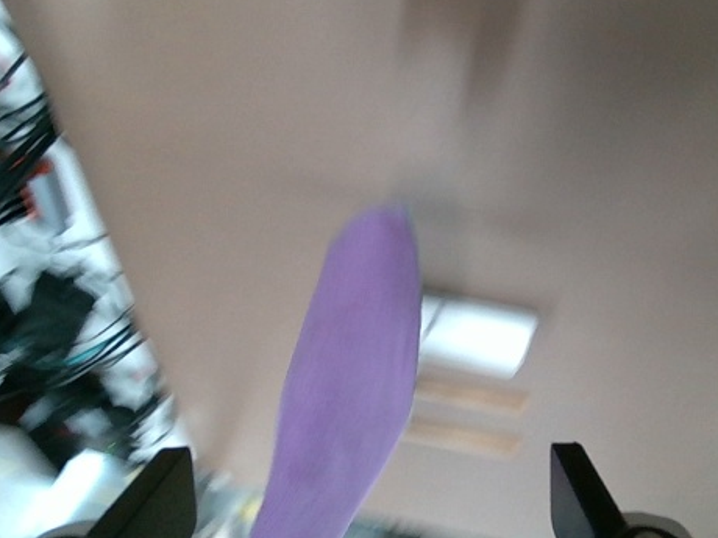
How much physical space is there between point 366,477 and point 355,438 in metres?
0.02

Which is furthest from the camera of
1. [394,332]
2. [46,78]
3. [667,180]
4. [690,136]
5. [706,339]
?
[46,78]

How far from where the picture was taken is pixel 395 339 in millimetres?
304

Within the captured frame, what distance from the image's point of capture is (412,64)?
0.42 m

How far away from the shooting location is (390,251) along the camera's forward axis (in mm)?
331

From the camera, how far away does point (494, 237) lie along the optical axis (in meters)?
0.51

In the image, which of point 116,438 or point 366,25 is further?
point 116,438

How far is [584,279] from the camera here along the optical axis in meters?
0.51

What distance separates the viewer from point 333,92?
463 millimetres

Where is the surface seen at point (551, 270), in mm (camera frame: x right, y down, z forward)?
(169, 1, 516)

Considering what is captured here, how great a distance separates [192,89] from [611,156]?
1.108ft

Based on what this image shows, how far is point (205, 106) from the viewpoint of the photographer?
1.678 feet

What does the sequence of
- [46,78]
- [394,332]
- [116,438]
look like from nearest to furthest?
[394,332], [46,78], [116,438]

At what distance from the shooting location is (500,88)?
41.5cm

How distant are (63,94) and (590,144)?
0.46 metres

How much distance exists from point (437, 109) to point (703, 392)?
15.09 inches

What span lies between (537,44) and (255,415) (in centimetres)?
64.8

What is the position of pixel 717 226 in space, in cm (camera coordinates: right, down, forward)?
(27.3, -3.2, 43.5)

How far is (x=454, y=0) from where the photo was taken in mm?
385

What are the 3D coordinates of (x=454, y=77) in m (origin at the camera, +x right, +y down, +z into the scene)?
(0.069, -0.138, 0.421)

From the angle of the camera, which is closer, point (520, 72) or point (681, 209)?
point (520, 72)

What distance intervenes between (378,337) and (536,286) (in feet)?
0.91
